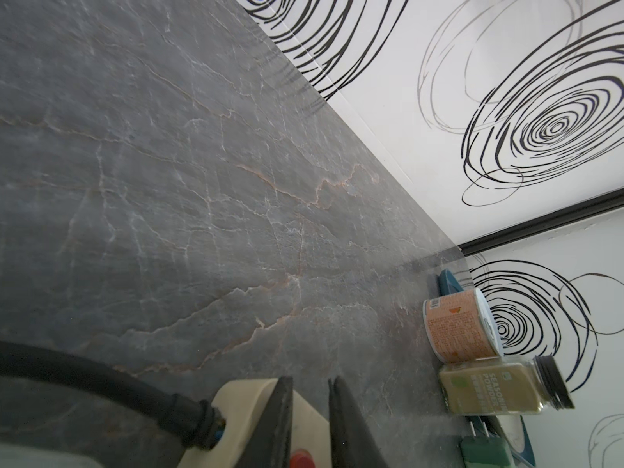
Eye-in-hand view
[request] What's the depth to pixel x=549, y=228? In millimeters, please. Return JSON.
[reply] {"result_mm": 658}
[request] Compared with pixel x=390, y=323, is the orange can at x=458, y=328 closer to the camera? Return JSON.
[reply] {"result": false}
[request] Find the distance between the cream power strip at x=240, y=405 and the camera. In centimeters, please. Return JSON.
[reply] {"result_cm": 9.2}
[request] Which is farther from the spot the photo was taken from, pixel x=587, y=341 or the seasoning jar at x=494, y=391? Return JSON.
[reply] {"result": "pixel x=587, y=341"}
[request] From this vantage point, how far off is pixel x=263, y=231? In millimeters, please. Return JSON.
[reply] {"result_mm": 163}
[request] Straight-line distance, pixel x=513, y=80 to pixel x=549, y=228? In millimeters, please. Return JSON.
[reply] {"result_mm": 461}
